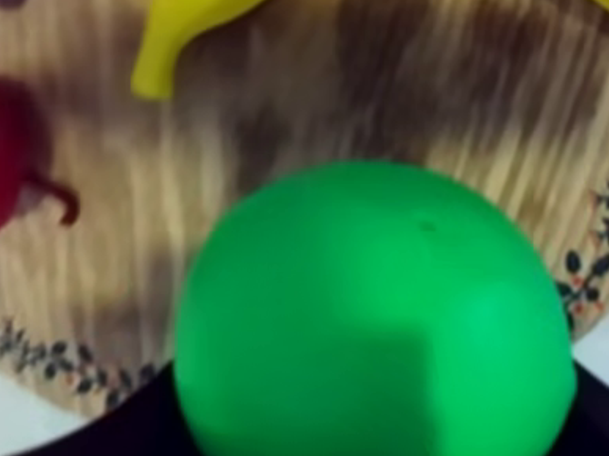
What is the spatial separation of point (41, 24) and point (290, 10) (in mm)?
83

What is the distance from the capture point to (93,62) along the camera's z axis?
183 mm

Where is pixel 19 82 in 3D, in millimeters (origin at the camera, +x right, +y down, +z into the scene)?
(-98, -49, 187)

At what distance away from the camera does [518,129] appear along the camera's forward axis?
17.7 cm

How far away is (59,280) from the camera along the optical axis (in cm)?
21.1

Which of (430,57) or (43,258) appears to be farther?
(43,258)

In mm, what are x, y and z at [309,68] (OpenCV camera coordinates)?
(1, -48, 178)

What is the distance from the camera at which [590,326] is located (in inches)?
7.49

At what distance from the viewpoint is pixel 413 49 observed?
173 mm

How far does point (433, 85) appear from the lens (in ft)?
0.579

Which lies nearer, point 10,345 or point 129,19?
point 129,19

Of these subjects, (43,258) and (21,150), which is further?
(43,258)

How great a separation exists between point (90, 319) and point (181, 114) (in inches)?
3.35

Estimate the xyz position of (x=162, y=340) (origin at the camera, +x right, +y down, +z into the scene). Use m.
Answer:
(-0.052, 0.041, 0.216)

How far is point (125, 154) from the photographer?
0.194 m

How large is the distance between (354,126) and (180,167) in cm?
5.8

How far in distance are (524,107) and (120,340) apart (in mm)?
162

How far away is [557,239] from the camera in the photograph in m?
0.184

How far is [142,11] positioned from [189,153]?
0.158 feet

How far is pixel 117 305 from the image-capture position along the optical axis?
213 mm

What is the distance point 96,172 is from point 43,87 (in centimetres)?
3.5
